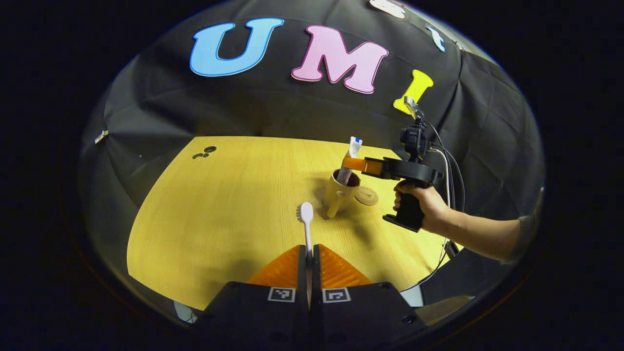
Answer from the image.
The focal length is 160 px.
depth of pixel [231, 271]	22.9 cm
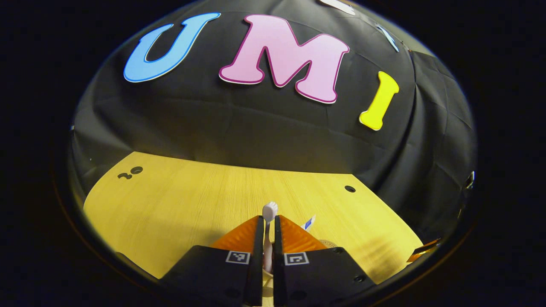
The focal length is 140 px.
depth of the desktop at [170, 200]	26.4 cm
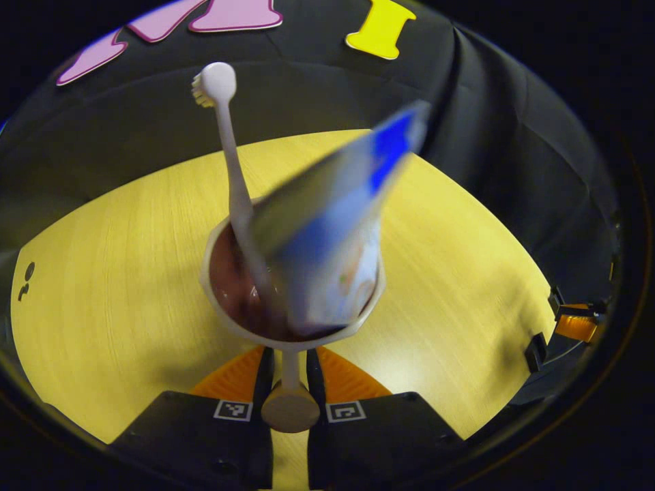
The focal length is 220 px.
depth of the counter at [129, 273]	19.2 cm
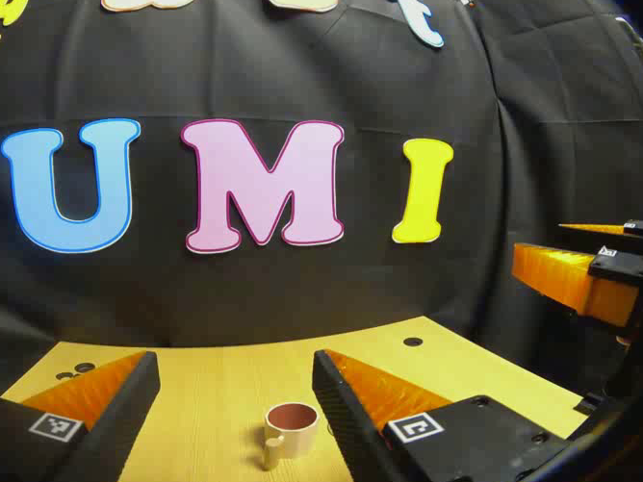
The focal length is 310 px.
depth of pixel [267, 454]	32.5 cm
